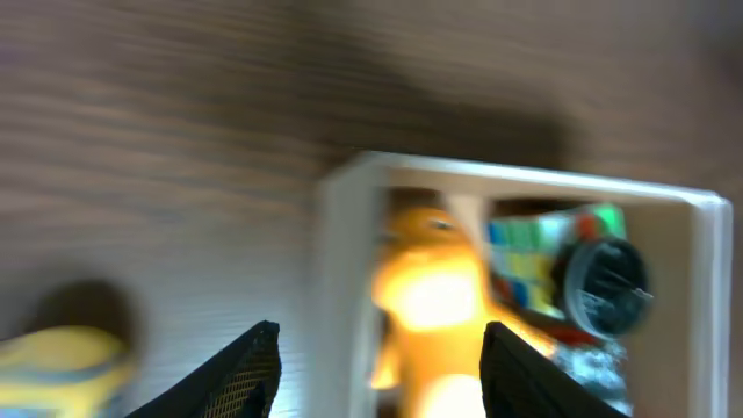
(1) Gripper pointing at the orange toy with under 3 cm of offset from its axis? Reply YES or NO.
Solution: NO.
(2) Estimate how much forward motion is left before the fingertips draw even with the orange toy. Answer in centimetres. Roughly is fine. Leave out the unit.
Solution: 7
